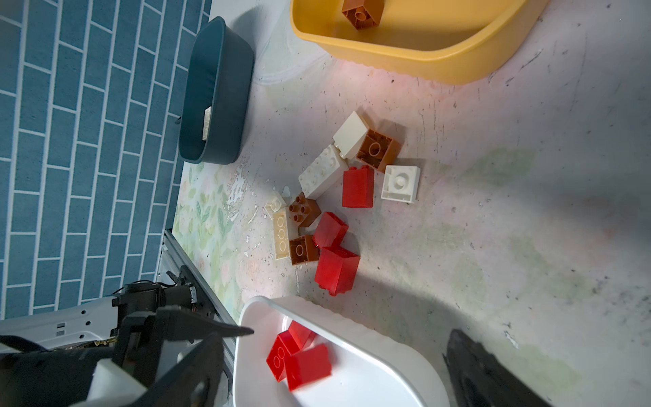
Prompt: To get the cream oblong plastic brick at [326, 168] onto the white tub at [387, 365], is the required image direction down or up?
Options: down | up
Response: down

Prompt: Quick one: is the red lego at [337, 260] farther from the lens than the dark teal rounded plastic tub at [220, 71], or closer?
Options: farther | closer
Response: closer

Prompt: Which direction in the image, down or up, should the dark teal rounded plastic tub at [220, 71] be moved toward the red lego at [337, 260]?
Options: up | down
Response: down

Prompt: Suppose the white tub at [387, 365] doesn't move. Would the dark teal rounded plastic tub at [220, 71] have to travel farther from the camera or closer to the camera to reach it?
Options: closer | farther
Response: closer

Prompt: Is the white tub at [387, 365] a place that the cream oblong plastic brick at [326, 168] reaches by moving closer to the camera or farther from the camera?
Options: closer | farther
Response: closer

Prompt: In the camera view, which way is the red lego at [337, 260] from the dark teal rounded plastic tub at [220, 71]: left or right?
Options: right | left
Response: right

